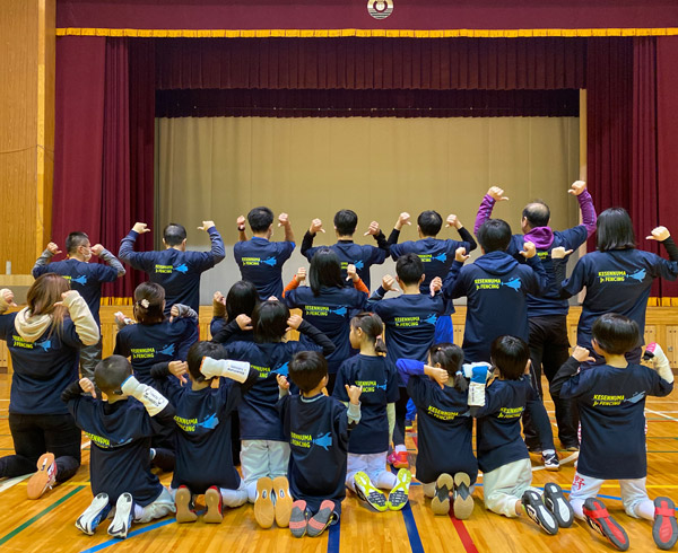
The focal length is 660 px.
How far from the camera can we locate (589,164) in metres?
10.5

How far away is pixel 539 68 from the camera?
1032 cm

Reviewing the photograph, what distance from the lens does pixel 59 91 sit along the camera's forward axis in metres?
9.91

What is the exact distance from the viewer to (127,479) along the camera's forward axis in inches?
140

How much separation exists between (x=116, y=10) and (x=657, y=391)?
29.8 feet

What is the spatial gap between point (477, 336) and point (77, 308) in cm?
255

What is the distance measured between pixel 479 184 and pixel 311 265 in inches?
315

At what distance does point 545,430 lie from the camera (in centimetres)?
454

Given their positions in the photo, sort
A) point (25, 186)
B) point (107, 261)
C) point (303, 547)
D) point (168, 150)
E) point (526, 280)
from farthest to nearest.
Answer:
point (168, 150) > point (25, 186) > point (107, 261) > point (526, 280) > point (303, 547)

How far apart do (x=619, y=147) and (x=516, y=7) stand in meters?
2.76

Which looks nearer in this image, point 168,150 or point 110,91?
point 110,91

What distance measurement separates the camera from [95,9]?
973 cm

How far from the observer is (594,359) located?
157 inches

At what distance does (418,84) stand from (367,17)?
1.36m

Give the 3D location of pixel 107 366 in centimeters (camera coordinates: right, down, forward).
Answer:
(-122, 48, 349)

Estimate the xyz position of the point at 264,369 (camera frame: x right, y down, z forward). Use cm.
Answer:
(-45, 56, 397)

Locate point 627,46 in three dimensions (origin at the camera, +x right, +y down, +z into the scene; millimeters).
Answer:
(4524, -3603, 10320)

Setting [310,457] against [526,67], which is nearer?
[310,457]

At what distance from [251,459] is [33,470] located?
1638 mm

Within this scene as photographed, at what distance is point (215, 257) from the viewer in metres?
5.28

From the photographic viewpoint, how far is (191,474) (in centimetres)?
364

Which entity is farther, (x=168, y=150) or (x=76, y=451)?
(x=168, y=150)

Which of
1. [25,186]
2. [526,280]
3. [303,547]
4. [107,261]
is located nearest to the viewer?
[303,547]
